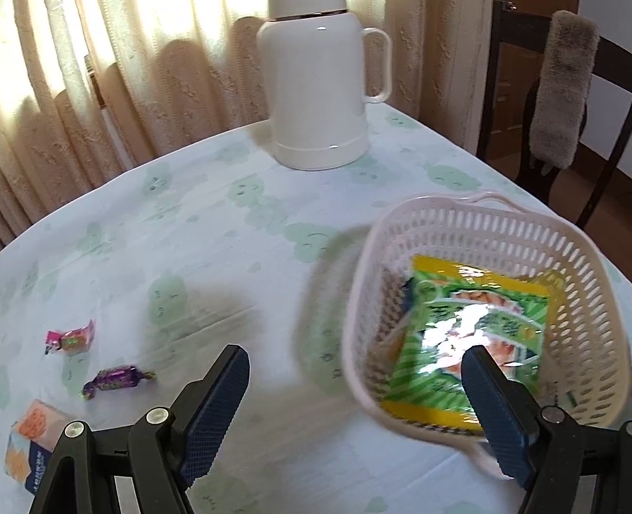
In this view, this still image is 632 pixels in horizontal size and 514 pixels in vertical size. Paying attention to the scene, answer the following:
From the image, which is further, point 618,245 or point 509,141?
point 509,141

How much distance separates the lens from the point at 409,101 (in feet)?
3.453

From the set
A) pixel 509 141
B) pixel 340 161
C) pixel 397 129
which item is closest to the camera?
pixel 340 161

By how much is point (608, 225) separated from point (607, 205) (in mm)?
209

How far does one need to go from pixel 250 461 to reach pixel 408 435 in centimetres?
11.6

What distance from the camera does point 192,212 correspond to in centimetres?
35.3

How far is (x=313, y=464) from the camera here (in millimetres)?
169

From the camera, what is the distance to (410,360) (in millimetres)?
145

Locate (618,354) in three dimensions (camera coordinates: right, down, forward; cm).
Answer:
(16.6, 5.5, 11.4)

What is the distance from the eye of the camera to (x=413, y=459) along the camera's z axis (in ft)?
0.532

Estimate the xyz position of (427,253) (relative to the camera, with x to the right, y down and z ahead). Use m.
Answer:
(0.081, -0.002, 0.225)

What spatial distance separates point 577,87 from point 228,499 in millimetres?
823

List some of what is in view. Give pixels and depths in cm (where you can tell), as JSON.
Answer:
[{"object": "purple candy", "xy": [115, 378], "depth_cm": 21.3}, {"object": "pale pink mesh basket", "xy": [591, 273]}, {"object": "pink candy", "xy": [71, 338]}, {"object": "white thermos jug", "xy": [315, 80], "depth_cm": 30.5}]

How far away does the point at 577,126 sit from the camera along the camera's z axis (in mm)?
481

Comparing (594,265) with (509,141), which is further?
(509,141)

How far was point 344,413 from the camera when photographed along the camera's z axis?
19.0 cm

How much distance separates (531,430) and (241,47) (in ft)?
3.155

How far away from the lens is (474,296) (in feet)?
0.503
